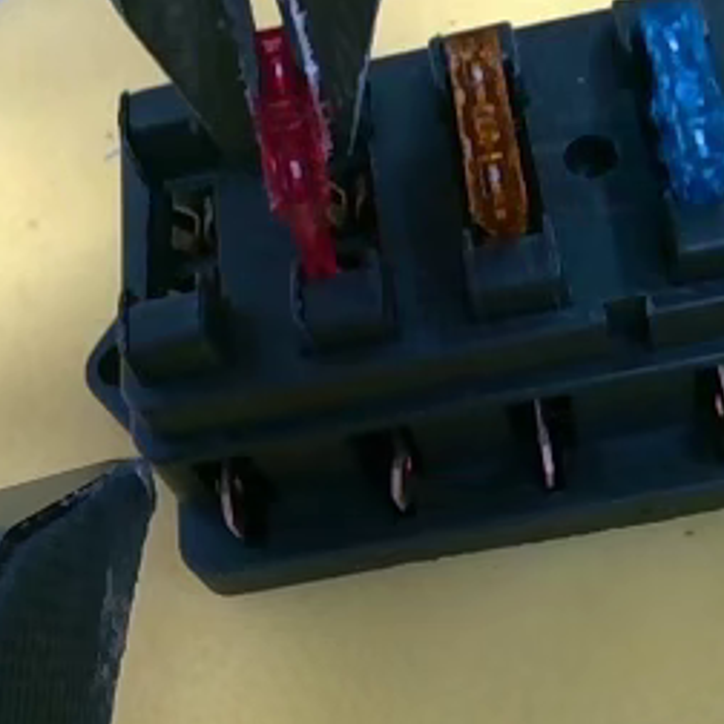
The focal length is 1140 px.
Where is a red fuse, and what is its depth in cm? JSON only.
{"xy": [291, 124], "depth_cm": 9.7}
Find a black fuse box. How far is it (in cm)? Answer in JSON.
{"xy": [647, 360], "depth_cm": 10.9}
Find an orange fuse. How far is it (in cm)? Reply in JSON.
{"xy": [475, 53], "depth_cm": 11.2}
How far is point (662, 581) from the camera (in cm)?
12.1
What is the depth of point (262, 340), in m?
0.11
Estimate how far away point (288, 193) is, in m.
0.10
